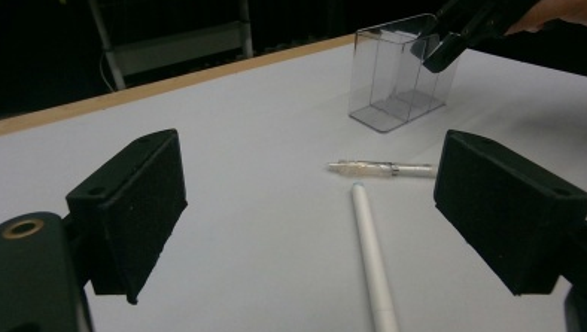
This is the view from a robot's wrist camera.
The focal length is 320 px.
Pixel (334, 314): more than 18 inches from the lens or not?
=> no
Pixel (259, 94): more than 10 inches from the lens or not?
=> yes
The white pen at (370, 252): more than 3.8 inches from the lens or not?
=> yes
Pixel (514, 148): more than 5.4 inches from the lens or not?
=> yes
Pixel (210, 279): more than 16 inches from the lens or not?
=> no
Pixel (450, 110): more than 7.6 inches from the lens or not?
=> yes
Would you say pixel (52, 15) is behind pixel (449, 286), depth-wise, from the camera's view?
=> yes
Now find how far pixel (449, 286) is from the white pen at (370, 252). [inches] Just the number.
=> 2.1
